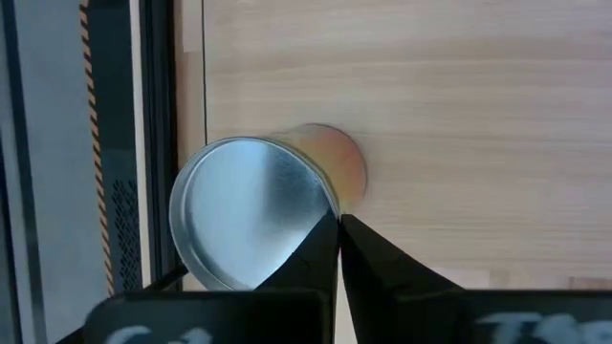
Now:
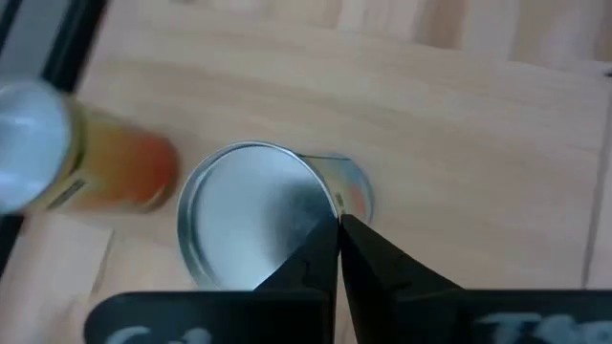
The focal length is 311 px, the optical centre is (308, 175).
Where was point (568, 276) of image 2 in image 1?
out of view
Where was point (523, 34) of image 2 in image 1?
out of view
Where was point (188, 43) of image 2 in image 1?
[319, 17]
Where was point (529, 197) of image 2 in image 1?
out of view
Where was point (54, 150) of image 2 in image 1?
hidden
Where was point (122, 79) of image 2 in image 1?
[251, 85]
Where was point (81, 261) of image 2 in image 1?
hidden
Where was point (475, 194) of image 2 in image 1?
out of view
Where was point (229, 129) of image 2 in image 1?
[404, 113]
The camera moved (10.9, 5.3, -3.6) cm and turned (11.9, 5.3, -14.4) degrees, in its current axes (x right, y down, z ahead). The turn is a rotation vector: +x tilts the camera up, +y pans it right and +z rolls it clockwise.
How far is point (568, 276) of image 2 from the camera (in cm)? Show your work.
Same point in image 1: out of view, so can't triangulate
Estimated depth ≈ 19.9 cm
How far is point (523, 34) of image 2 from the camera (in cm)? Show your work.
Same point in image 1: out of view, so can't triangulate
Estimated depth ≈ 26.7 cm
